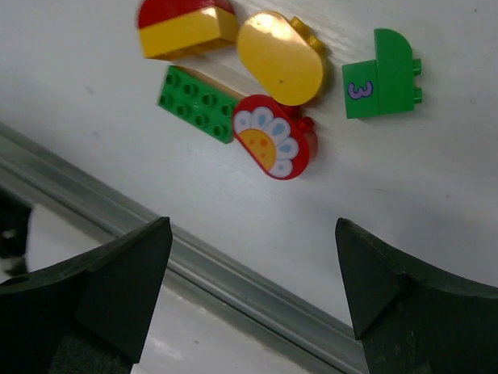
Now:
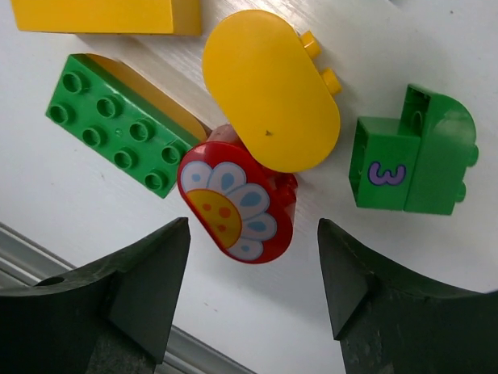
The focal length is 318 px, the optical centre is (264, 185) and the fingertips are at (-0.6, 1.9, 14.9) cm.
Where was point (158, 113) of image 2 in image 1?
[218, 89]
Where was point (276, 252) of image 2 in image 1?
[301, 166]
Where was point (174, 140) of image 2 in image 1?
[228, 101]
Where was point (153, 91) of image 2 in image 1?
[215, 82]
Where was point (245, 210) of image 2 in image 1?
[275, 138]
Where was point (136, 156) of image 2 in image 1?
[206, 116]
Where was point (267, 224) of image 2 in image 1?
[291, 145]
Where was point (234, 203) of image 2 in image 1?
[268, 135]
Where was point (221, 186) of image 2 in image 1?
[258, 124]
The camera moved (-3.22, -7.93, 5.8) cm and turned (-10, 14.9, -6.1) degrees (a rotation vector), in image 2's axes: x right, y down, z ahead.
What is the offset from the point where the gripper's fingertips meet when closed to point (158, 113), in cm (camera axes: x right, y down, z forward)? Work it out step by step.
Match in image 1: (218, 89)
Lens distortion: small
Without the rotation = (218, 89) rotated by (10, -14.9, 6.1) degrees = (137, 4)
Disparity in y = 4 - 113 = -109 px
Pixels from centre = 4 - 185 = -181 px
Depth = (focal length * move down - pixels from centre * move ahead) / disparity = (318 * (-7.93) - (-181) * 5.8) / (-109) = (-2521.74 - (-1049.8)) / (-109) = -1471.94 / (-109) = 13.5 cm
Right of the camera = (x - centre x) * depth / focal length = (158 - 264) * 13.5 / 318 = -4.5 cm
Down from the camera = (y - centre y) * depth / focal length = (113 - 185) * 13.5 / 318 = -3.1 cm
Offset = (right, down, depth) - fingertips = (-4.5, -3.1, 13.5) - (-0.6, 1.9, 14.9) = (-3.9, -5.0, -1.4) cm
If I closed now, would that point be between the fingertips? no
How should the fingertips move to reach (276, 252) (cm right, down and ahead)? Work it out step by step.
Match in image 1: (301, 166)
Lens distortion: small
Without the rotation = (301, 166) rotated by (10, -14.9, 6.1) degrees = (223, 108)
Disparity in y = 108 - 252 = -144 px
Pixels from centre = 108 - 185 = -77 px
Depth = (focal length * move down - pixels from centre * move ahead) / disparity = (318 * (-7.93) - (-77) * 5.8) / (-144) = (-2521.74 - (-446.6)) / (-144) = -2075.14 / (-144) = 14.4 cm
Right of the camera = (x - centre x) * depth / focal length = (276 - 264) * 14.4 / 318 = 0.5 cm
Down from the camera = (y - centre y) * depth / focal length = (252 - 185) * 14.4 / 318 = 3.0 cm
Offset = (right, down, depth) - fingertips = (0.5, 3.0, 14.4) - (-0.6, 1.9, 14.9) = (1.1, 1.1, -0.5) cm
If I closed now, would that point be between the fingertips? yes
